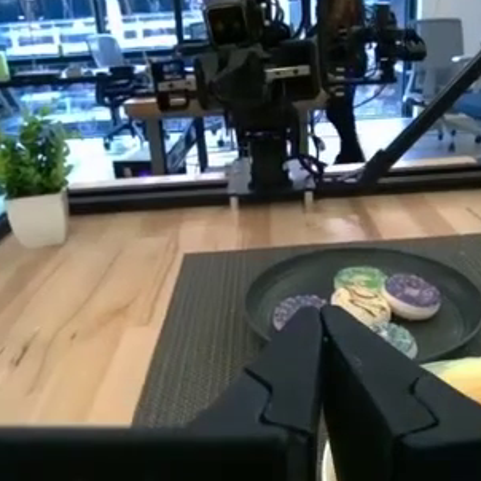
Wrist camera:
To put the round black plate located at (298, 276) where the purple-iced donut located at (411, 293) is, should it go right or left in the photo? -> Right
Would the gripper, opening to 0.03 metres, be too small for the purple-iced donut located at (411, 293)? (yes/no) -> Yes
